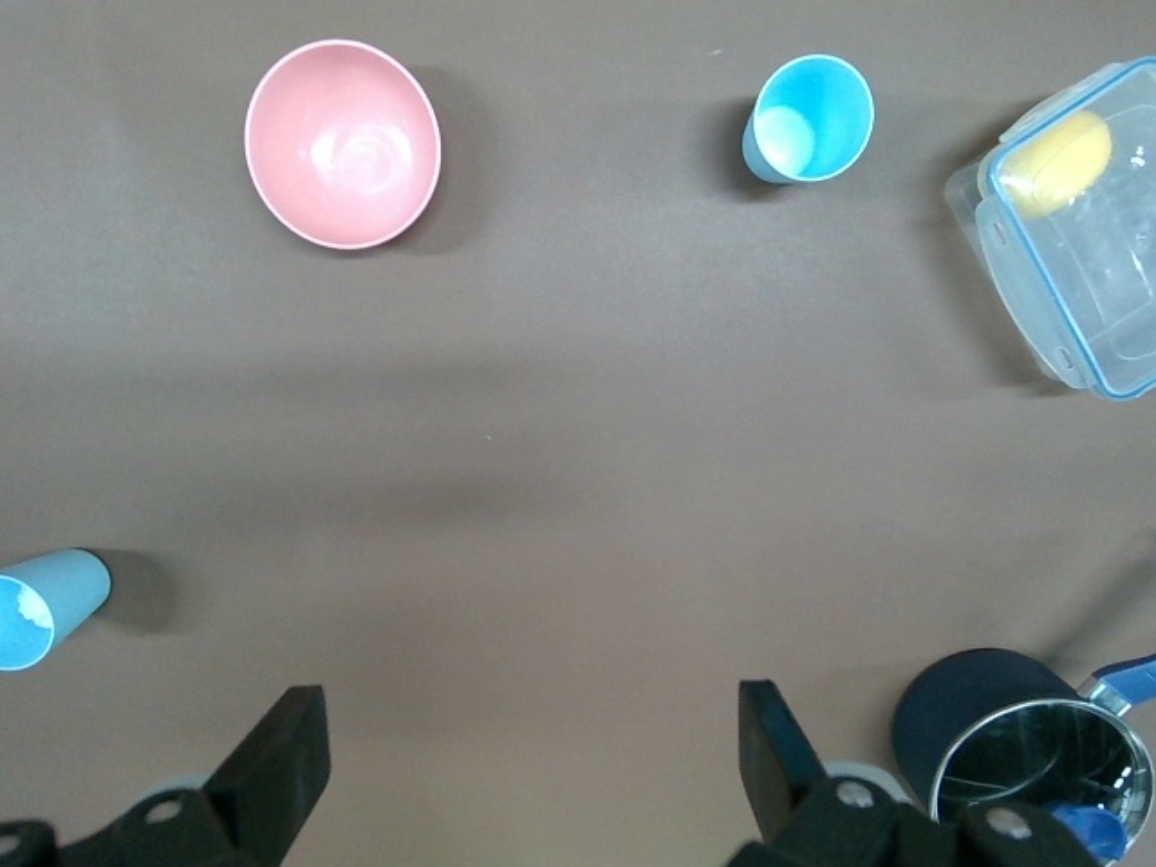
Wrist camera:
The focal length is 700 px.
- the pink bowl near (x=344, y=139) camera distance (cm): 50.6
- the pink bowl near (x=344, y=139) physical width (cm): 13.1
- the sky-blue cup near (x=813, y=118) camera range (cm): 50.2
